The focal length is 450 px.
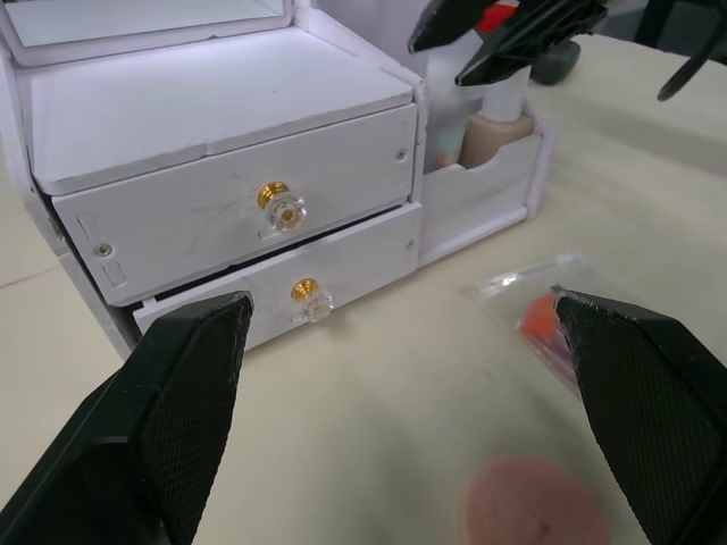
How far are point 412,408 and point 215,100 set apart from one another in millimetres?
165

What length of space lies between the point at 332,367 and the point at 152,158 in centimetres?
13.0

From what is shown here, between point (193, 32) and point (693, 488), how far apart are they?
0.293 metres

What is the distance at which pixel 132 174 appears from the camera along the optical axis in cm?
15.8

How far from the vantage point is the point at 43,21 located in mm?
231

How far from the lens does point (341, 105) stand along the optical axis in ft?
0.627

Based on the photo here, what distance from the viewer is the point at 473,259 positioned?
0.295 metres

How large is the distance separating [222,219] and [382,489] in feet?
0.428

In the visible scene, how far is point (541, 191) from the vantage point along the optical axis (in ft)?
1.022

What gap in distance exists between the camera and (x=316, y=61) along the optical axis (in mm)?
230

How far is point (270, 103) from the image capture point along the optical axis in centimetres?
18.8

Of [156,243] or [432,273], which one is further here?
[432,273]

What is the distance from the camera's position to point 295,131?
0.604 ft

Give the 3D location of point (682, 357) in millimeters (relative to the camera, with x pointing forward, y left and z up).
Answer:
(66, -48, -13)

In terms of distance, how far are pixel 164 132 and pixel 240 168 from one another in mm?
30

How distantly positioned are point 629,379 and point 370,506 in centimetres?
13.7

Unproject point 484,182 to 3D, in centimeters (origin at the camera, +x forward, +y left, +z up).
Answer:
(28.1, -7.7, 5.6)

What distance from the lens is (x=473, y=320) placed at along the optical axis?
0.832ft

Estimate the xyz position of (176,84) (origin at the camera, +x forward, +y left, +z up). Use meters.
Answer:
(0.207, 0.087, 0.087)

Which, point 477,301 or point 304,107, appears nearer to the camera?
point 304,107

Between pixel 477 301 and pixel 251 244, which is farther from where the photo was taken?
pixel 477 301
